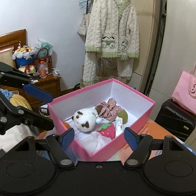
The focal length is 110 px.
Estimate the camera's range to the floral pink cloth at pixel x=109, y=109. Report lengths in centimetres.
41.5 cm

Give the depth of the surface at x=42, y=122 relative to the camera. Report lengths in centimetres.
12.6 cm

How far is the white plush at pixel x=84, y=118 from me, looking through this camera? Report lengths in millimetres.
326 mm

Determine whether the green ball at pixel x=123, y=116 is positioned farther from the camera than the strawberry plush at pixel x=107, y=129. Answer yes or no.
Yes

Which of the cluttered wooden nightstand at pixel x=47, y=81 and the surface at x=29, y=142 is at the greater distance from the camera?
The cluttered wooden nightstand at pixel x=47, y=81

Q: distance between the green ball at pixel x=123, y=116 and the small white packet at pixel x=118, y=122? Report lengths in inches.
1.8 in

